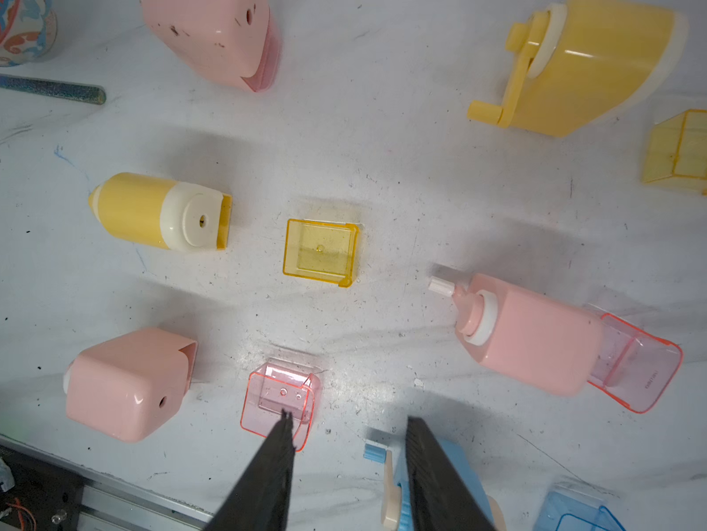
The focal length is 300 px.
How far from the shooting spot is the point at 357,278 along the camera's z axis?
0.884ft

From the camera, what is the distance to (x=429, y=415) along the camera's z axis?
27.1 centimetres

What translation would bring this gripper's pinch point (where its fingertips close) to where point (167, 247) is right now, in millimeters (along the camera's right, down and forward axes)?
(-128, -63, 108)

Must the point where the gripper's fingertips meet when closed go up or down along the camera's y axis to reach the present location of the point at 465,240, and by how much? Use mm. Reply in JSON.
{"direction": "up", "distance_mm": 71}

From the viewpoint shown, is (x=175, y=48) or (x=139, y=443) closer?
(x=175, y=48)

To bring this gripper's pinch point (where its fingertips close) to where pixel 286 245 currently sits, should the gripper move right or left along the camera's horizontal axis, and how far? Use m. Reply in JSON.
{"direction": "left", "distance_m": 0.061}

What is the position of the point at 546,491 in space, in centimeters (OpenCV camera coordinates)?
(17.2, 18.7, 26.5)

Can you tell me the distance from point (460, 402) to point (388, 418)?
0.066 meters

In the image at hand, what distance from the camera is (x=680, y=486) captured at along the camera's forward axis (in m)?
0.254

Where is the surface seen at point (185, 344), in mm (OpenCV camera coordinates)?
(-154, 67, 272)

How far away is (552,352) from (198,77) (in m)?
0.350

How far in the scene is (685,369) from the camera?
0.248m

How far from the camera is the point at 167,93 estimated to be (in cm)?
27.6

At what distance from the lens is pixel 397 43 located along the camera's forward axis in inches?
10.03

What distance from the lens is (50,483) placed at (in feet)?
1.003

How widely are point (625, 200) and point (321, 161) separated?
0.256 meters

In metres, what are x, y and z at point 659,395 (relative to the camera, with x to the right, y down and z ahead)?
(0.258, 0.102, 0.251)

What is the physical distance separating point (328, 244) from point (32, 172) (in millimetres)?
307

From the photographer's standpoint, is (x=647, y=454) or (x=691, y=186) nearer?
(x=691, y=186)

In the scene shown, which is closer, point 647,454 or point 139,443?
point 647,454

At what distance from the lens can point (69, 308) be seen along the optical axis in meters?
0.298

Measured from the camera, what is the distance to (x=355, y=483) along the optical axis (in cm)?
28.1

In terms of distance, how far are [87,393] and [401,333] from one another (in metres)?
0.245

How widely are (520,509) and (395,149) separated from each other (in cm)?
32.0

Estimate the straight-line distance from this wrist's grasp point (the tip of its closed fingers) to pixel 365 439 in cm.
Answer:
20.9
